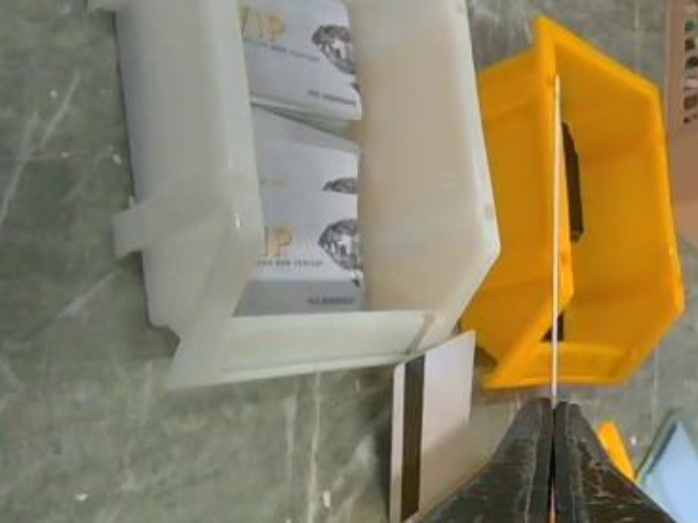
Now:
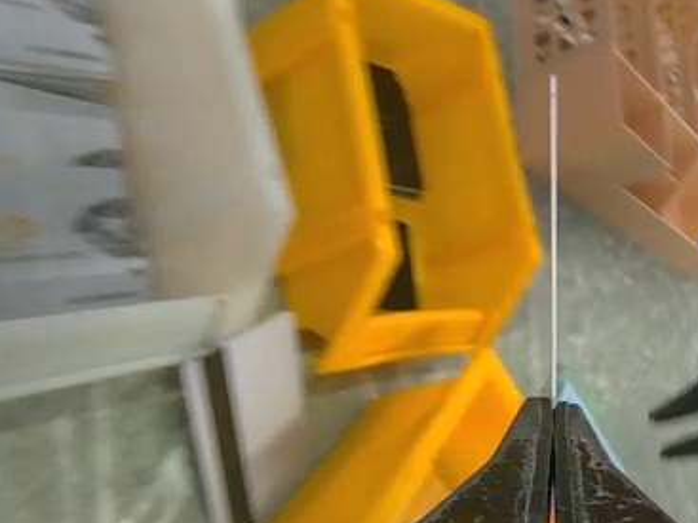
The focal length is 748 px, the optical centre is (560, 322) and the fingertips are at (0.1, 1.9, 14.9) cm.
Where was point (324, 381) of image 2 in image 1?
[485, 394]
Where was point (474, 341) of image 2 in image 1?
[612, 374]
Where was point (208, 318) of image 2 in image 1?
[417, 329]
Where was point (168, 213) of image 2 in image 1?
[389, 236]
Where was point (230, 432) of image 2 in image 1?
[415, 429]
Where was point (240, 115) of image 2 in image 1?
[465, 158]
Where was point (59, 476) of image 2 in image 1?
[284, 446]
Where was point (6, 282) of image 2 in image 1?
[267, 281]
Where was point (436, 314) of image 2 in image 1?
[587, 347]
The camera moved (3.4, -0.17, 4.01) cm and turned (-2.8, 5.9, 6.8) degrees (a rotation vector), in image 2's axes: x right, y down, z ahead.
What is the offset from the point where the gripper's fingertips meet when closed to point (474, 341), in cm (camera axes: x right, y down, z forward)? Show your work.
Same point in image 1: (612, 374)
Lens distortion: small
Corrected for the turn = (612, 374) rotated by (2.8, -5.9, -6.8) degrees = (539, 335)
Parallax in x = 539 − 474 = 65 px
Pixels from centre = 539 − 560 = -21 px
Depth = (focal length × move right − pixels from centre × move ahead) / parallax = (748 × 3.4 − (-21) × 4.01) / 65 = (2543.2 − (-84.21)) / 65 = 2627.41 / 65 = 40.4 cm
Right of the camera = (x − centre x) × depth / focal length = (474 − 560) × 40.4 / 748 = -4.6 cm
Down from the camera = (y − centre y) × depth / focal length = (341 − 322) × 40.4 / 748 = 1.0 cm
Offset = (right, down, depth) − fingertips = (-4.6, 1.0, 40.4) − (0.1, 1.9, 14.9) = (-4.7, -0.9, 25.5) cm
Would the fingertips close on that exact spot? no
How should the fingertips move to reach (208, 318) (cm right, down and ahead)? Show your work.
Same point in image 1: (417, 329)
Lens distortion: small
Corrected for the turn = (417, 329) rotated by (2.8, -5.9, -6.8) degrees = (335, 314)
Parallax in x = 335 − 208 = 127 px
Pixels from centre = 335 − 560 = -225 px
Depth = (focal length × move right − pixels from centre × move ahead) / parallax = (748 × 3.4 − (-225) × 4.01) / 127 = (2543.2 − (-902.25)) / 127 = 3445.45 / 127 = 27.1 cm
Right of the camera ≈ -12.9 cm
Down from the camera ≈ -0.1 cm
Offset = (right, down, depth) − fingertips = (-12.9, -0.1, 27.1) − (0.1, 1.9, 14.9) = (-13.0, -2.0, 12.2) cm
Would the fingertips close on that exact spot? no
